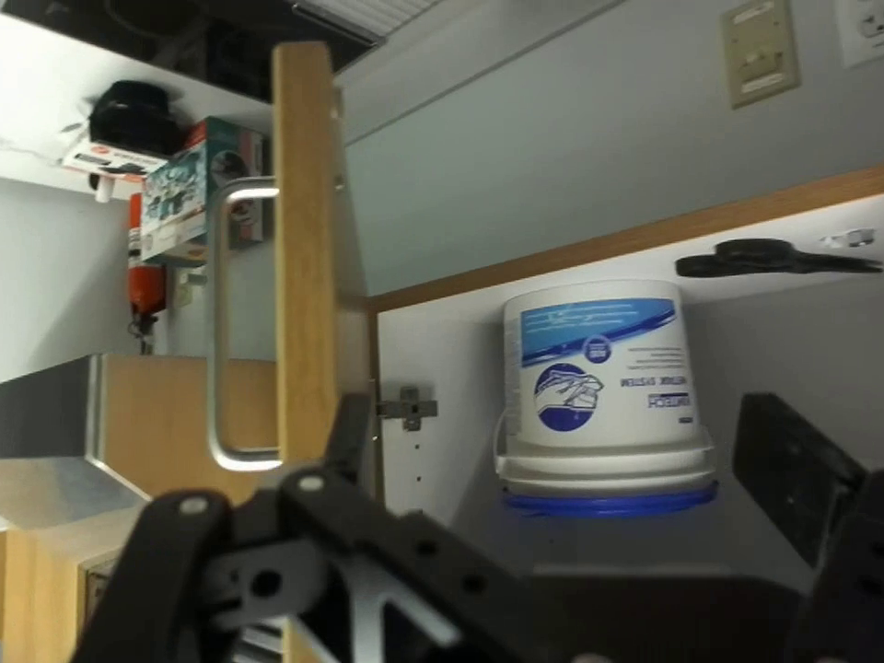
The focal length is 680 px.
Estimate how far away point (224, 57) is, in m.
1.177
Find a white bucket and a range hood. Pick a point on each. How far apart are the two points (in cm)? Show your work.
White bucket: pixel (599, 378), depth ≈ 55.2 cm
Range hood: pixel (39, 424), depth ≈ 58.4 cm
Difference in the image plane ≈ 47.8 cm
Depth difference = 58.4 - 55.2 = 3.2 cm
Straight-line distance = √(difference in the image plane² + depth difference²) = √(47.8² + 3.2²) = 47.9 cm
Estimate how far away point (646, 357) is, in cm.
55.3
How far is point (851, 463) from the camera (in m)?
0.127
